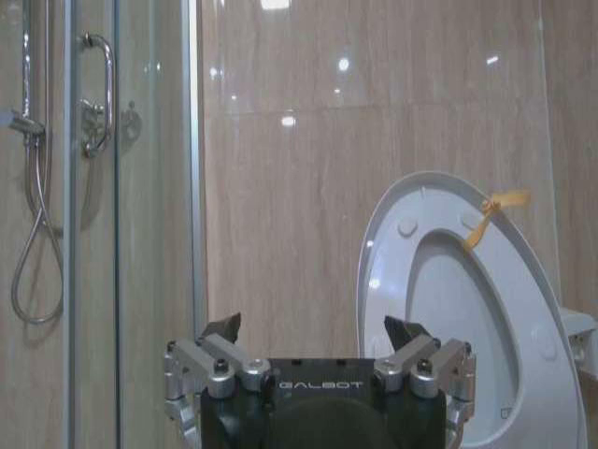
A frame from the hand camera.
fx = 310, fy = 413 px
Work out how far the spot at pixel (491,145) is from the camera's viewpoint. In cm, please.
About 92.4 centimeters.
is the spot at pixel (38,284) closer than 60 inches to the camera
yes
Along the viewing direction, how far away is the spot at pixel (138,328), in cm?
Looks like 59.1 centimeters.
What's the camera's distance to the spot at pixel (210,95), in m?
0.958 meters or so.
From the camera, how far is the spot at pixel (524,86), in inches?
Looks like 36.7 inches.
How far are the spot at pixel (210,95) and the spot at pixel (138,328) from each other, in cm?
My estimate is 58.9 centimeters.
